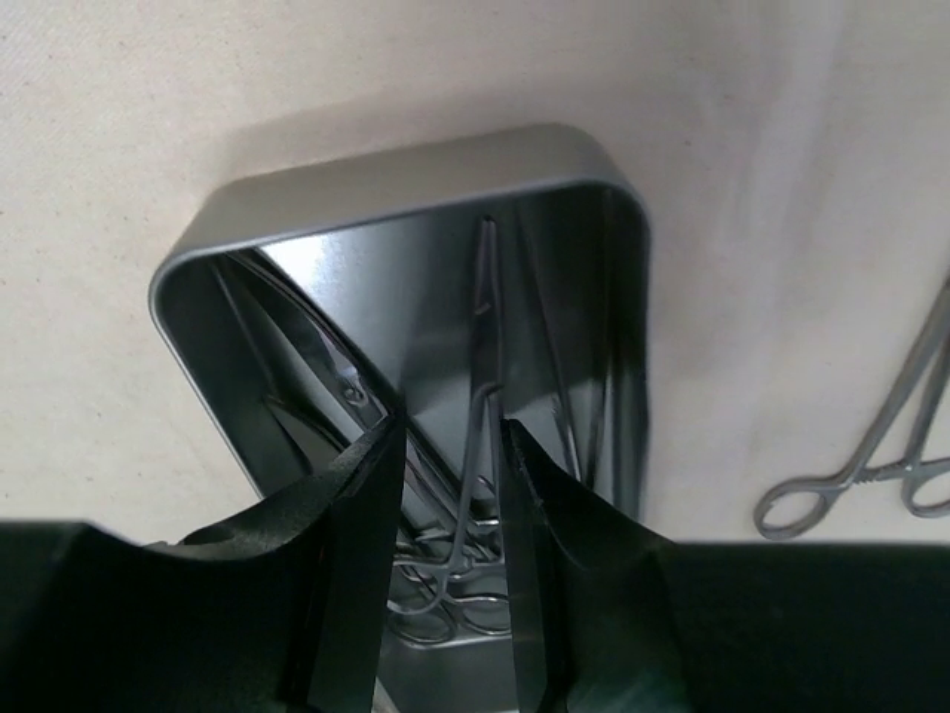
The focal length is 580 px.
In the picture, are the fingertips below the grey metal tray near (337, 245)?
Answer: Yes
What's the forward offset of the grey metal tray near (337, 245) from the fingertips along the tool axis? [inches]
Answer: 0.6 in
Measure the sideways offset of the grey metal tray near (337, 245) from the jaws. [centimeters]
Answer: Left 2.3 cm
